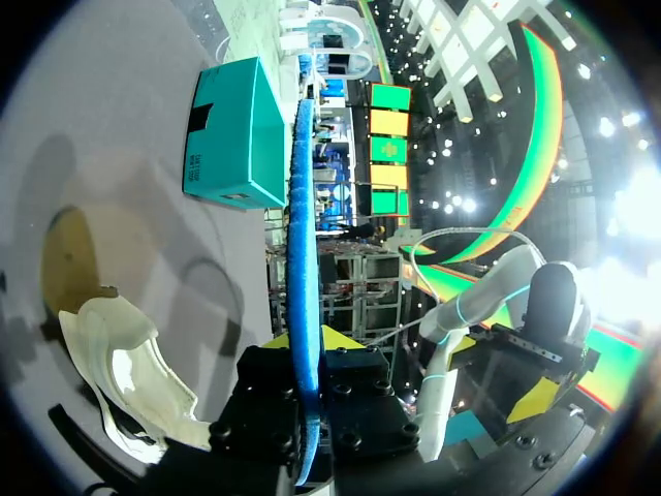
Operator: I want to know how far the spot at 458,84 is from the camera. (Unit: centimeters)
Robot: Roughly 326.8 centimeters
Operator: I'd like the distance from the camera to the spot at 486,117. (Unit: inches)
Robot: Roughly 123.0 inches
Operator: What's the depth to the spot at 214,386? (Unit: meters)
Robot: Roughly 0.382 meters
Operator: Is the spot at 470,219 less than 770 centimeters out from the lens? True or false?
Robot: True
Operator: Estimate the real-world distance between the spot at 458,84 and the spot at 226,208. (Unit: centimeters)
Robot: Roughly 569.9 centimeters
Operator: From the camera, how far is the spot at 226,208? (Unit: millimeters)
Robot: Roughly 550 millimeters
